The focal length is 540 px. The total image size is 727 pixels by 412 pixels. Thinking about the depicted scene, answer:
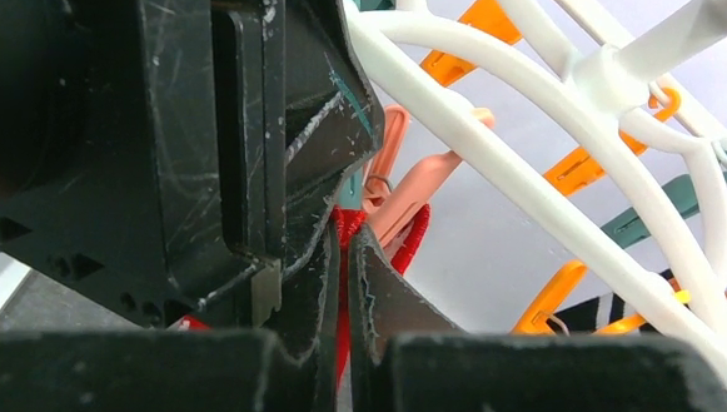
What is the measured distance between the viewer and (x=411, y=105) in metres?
0.145

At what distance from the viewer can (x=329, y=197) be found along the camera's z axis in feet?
0.419

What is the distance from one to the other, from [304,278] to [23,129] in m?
0.054

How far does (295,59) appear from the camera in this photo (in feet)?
0.348

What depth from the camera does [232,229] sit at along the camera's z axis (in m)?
0.082

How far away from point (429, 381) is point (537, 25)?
0.629 feet

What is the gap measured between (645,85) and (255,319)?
15.9 cm

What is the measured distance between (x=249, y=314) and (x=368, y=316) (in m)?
0.018

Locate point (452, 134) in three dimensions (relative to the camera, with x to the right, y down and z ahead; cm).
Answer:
(2.4, -2.0, 14.8)

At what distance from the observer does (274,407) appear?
40 mm

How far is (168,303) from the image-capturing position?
7.7cm

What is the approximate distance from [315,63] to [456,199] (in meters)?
0.536

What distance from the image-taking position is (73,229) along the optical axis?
0.080 m

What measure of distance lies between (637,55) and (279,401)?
176mm

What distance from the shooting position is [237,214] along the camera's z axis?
0.080 m

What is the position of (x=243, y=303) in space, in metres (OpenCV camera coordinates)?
(-0.018, 0.015, 0.082)

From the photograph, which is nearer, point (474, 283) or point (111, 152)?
point (111, 152)

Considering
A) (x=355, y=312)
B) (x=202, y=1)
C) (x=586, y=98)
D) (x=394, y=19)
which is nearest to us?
(x=202, y=1)

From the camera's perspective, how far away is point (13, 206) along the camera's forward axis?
8.5 cm

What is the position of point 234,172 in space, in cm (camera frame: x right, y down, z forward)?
(-1.8, -0.5, 7.7)

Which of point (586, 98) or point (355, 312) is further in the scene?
point (586, 98)

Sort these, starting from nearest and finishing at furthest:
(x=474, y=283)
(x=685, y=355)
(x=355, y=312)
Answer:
(x=685, y=355) → (x=355, y=312) → (x=474, y=283)
